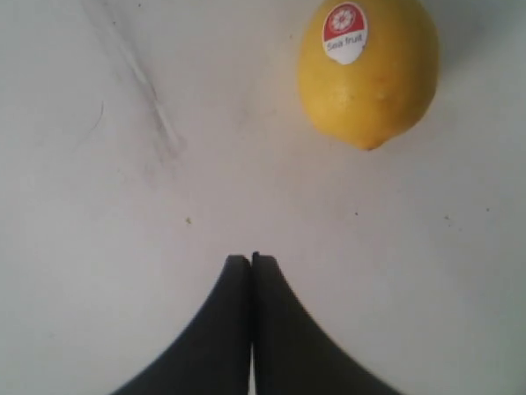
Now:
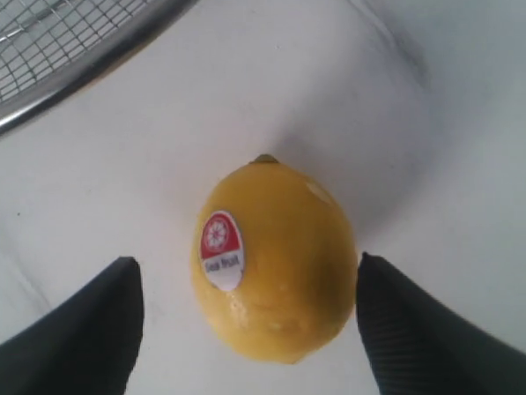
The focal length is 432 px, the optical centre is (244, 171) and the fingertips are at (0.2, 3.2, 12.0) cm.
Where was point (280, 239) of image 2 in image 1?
[398, 26]
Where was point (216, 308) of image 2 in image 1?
[325, 86]
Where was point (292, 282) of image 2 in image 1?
[401, 62]
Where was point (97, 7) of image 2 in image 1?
out of view
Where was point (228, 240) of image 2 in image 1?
[354, 22]
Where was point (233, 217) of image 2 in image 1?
[360, 5]
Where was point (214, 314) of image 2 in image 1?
[320, 94]
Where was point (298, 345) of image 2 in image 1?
[390, 121]
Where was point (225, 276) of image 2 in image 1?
[346, 51]
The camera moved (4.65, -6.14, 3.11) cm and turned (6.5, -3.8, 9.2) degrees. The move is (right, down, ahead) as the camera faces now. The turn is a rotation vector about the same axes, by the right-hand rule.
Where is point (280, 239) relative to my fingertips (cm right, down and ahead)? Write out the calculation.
In image 1: (398, 26)
Lens distortion: small
Without the rotation = (398, 26) rotated by (-6.5, 3.8, -9.2) degrees = (404, 51)
Parallax in y = 51 - 239 = -188 px
Pixels from centre = 51 - 171 = -120 px
Depth = (focal length × move down - pixels from centre × move ahead) / parallax = (432 × (-6.14) - (-120) × 3.11) / (-188) = (-2652.48 - (-373.2)) / (-188) = -2279.28 / (-188) = 12.1 cm
Right of the camera = (x - centre x) × depth / focal length = (280 - 244) × 12.1 / 432 = 1.0 cm
Down from the camera = (y - centre y) × depth / focal length = (239 - 171) × 12.1 / 432 = 1.9 cm
From the fingertips = (right, down, depth) - fingertips = (1.0, 1.9, 12.1) - (0.2, 3.2, 12.0) = (0.8, -1.3, 0.1) cm
Between the fingers? maybe
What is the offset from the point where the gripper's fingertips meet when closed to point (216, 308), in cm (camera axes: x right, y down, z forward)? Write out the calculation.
In image 1: (325, 86)
Lens distortion: small
Without the rotation = (325, 86) rotated by (-6.5, 3.8, -9.2) degrees = (343, 121)
Parallax in y = 121 - 308 = -187 px
Pixels from centre = 121 - 171 = -50 px
Depth = (focal length × move down - pixels from centre × move ahead) / parallax = (432 × (-6.14) - (-50) × 3.11) / (-187) = (-2652.48 - (-155.5)) / (-187) = -2496.98 / (-187) = 13.4 cm
Right of the camera = (x - centre x) × depth / focal length = (216 - 244) × 13.4 / 432 = -0.9 cm
Down from the camera = (y - centre y) × depth / focal length = (308 - 171) × 13.4 / 432 = 4.2 cm
From the fingertips = (right, down, depth) - fingertips = (-0.9, 4.2, 13.4) - (0.2, 3.2, 12.0) = (-1.1, 1.0, 1.4) cm
Between the fingers? maybe
